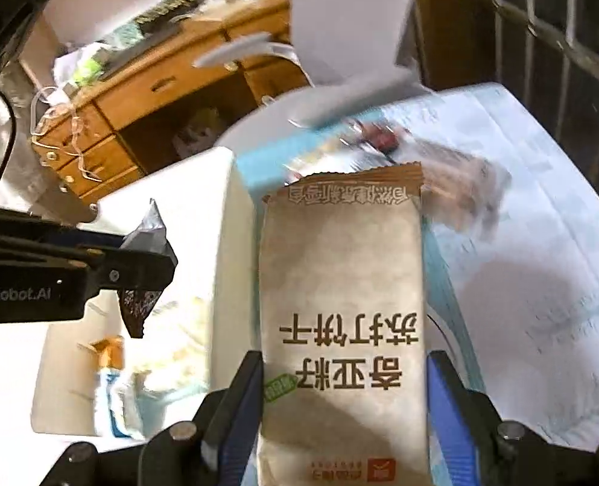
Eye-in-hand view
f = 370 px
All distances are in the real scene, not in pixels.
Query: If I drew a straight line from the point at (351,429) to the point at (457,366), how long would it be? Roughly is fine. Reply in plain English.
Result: They're about 20 centimetres apart.
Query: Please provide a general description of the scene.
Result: A robotic gripper holds a packet printed with Chinese characters above a table covered with a light-coloured cloth. A white bin containing several items stands to the left, and another gripper holding a small wrapped item is visible near it. A chair and a wooden desk with drawers are in the background.
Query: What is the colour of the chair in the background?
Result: The chair in the background is grey.
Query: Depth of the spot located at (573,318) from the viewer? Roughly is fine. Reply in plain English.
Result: Looks like 25 centimetres.
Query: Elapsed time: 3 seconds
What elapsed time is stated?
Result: The stated elapsed time is 3 seconds.
